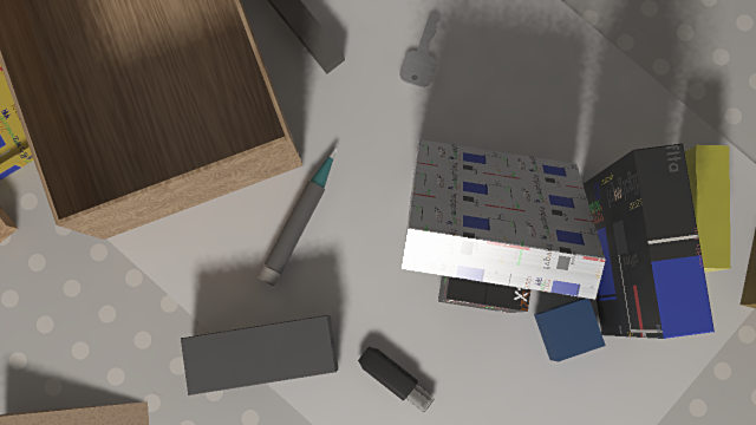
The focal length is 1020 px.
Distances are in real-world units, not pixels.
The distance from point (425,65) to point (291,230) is 14.4 cm.
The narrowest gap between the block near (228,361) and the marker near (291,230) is 2.5 cm.
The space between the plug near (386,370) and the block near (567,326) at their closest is 8.0 cm.
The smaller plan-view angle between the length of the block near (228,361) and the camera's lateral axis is 9°.
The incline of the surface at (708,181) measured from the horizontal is 0°.
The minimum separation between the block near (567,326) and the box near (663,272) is 0.6 cm.
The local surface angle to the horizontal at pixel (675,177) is 0°.
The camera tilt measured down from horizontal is 84°.
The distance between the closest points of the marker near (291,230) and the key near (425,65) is 6.5 cm.
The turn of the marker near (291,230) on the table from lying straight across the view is 63°.
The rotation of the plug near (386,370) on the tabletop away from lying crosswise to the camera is 38°.
